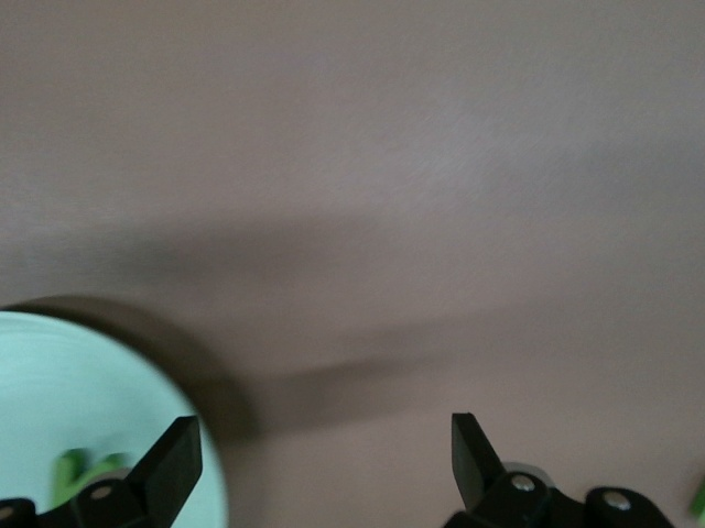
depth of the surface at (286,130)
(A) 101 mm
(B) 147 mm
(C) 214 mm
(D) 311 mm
C
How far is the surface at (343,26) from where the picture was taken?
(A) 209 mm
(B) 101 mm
A
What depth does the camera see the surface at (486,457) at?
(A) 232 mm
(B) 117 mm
B
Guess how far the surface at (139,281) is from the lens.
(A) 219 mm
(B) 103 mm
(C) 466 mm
A
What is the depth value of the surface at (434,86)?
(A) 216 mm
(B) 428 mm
A
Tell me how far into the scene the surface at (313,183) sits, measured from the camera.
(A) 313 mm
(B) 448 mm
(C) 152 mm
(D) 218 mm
D
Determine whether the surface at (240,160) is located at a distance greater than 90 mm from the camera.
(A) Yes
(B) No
A
